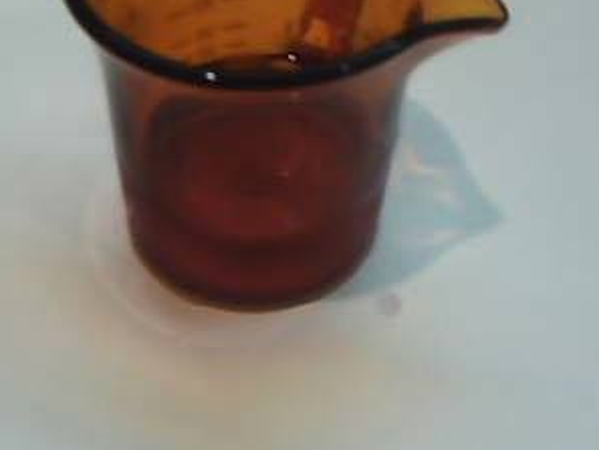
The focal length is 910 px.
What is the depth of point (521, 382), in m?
0.15
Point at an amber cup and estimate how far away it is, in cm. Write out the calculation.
Pixel: (253, 134)
Opposite edges: (110, 113), (498, 2)
Size in the image = √((498 - 110)² + (113 - 2)²) = 404 px
Real size ≈ 5.8 cm
Distance from the camera = focal length · real size / size in the image = 910 · 5.8 / 404 = 13.1 cm
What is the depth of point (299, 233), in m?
0.15
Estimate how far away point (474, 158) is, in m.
0.19
